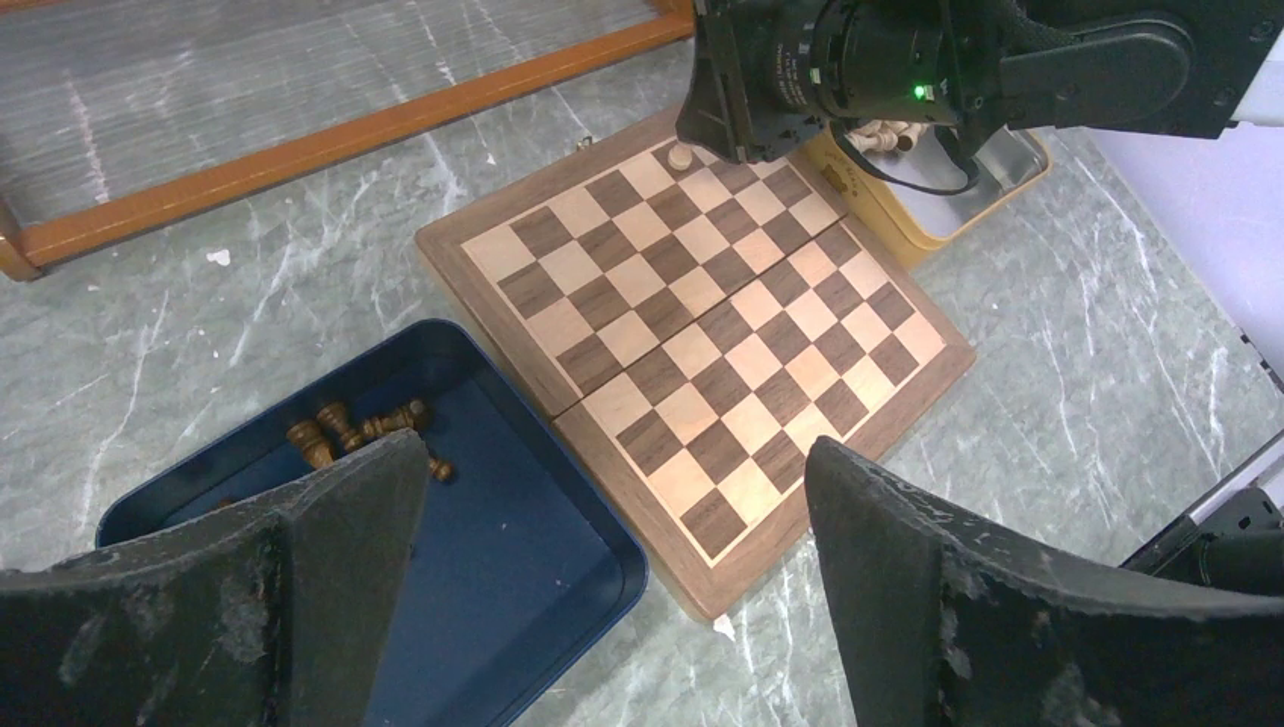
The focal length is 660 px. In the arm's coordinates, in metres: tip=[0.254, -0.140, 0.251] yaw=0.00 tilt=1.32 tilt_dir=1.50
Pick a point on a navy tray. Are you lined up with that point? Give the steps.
Navy tray: pixel (500, 576)
Spot straight below the gripper: (510, 570)
Gap right in the image ~ -0.006 m
Gap up in the image ~ -0.004 m
Image right, in the arm's axes = (cos(yaw), sin(yaw)) = (cos(0.00), sin(0.00)) = (1.000, 0.000)
Image up, in the arm's axes = (-sin(yaw), cos(yaw)) = (0.000, 1.000)
Move = gap right * image right + gap up * image up = -0.006 * (1.000, 0.000) + (-0.004) * (0.000, 1.000) = (-0.006, -0.004) m
Target = tip + move = (0.254, -0.140) + (-0.006, -0.004) = (0.248, -0.144) m
Distance to move = sqrt((-0.006)**2 + (-0.004)**2) = 0.007 m
Lined up (within 0.02 m)? 0.007 < 0.02, so yes
